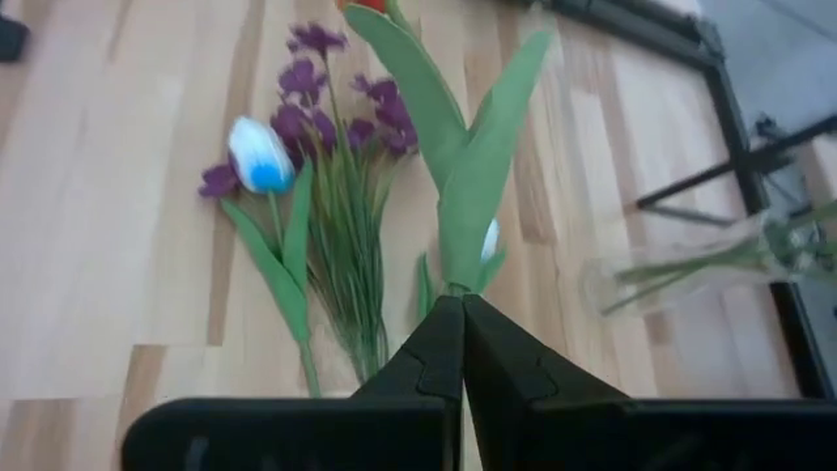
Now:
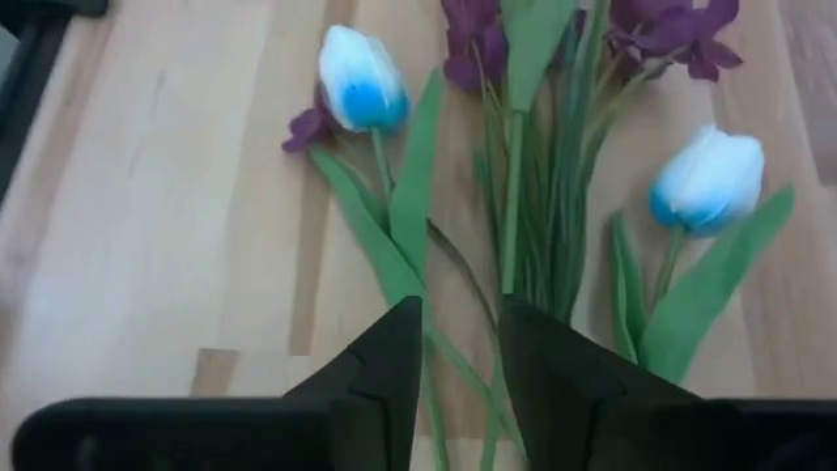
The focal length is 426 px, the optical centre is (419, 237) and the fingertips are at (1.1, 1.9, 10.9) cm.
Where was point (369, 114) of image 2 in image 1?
[268, 183]
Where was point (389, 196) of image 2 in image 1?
[281, 239]
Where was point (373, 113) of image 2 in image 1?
[271, 183]
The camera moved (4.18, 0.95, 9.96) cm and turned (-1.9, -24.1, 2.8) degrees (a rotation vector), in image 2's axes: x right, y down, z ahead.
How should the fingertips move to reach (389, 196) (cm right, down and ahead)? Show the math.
Same point in image 1: (281, 239)
Lens distortion: small
With the camera's turn undone = (281, 239) rotated by (1.9, 24.1, -2.8) degrees = (465, 227)
Parallax in x = 465 - 389 = 76 px
Pixels from centre = 465 - 419 = 46 px
Depth = (focal length · move right - pixels from centre · move ahead) / parallax = (426 · 4.18 - 46 · 9.96) / 76 = (1780.68 - 458.16) / 76 = 1322.52 / 76 = 17.4 cm
Right of the camera = (x - centre x) · depth / focal length = (389 - 419) · 17.4 / 426 = -1.2 cm
Down from the camera = (y - centre y) · depth / focal length = (196 - 237) · 17.4 / 426 = -1.7 cm
From the fingertips = (right, down, depth) - fingertips = (-1.2, -1.7, 17.4) - (1.1, 1.9, 10.9) = (-2.3, -3.6, 6.5) cm
If I closed now, would that point be between the fingertips? no
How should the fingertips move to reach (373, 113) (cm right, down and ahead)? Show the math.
Same point in image 1: (271, 183)
Lens distortion: small
With the camera's turn undone = (271, 183) rotated by (1.9, 24.1, -2.8) degrees = (453, 174)
Parallax in x = 453 - 373 = 80 px
Pixels from centre = 453 - 419 = 34 px
Depth = (focal length · move right - pixels from centre · move ahead) / parallax = (426 · 4.18 - 34 · 9.96) / 80 = (1780.68 - 338.64) / 80 = 1442.04 / 80 = 18.0 cm
Right of the camera = (x - centre x) · depth / focal length = (373 - 419) · 18.0 / 426 = -1.9 cm
Down from the camera = (y - centre y) · depth / focal length = (113 - 237) · 18.0 / 426 = -5.2 cm
From the fingertips = (right, down, depth) - fingertips = (-1.9, -5.2, 18.0) - (1.1, 1.9, 10.9) = (-3.0, -7.1, 7.1) cm
If I closed now, would that point be between the fingertips? no
